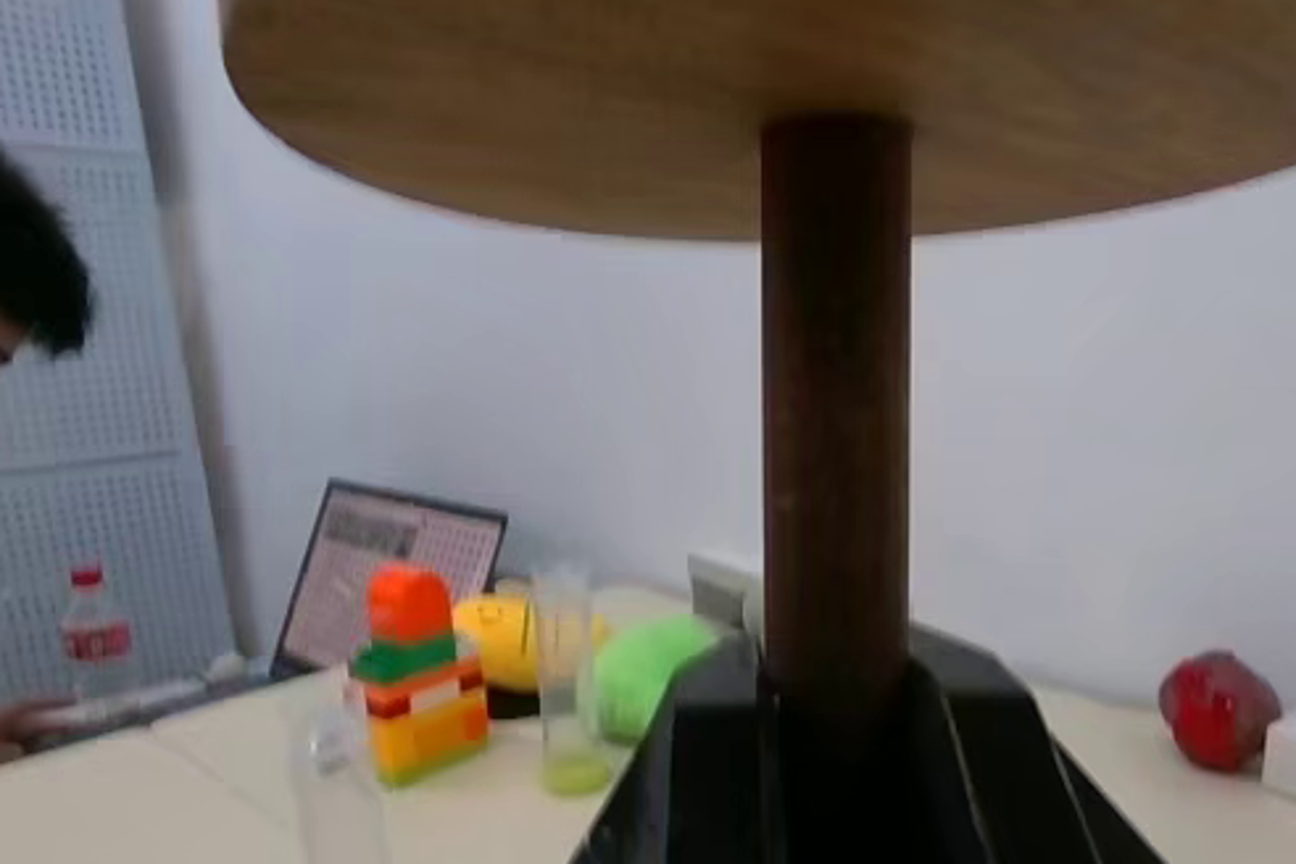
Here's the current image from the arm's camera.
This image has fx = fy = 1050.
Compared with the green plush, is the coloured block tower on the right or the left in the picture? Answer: left
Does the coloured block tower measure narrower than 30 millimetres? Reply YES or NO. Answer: NO
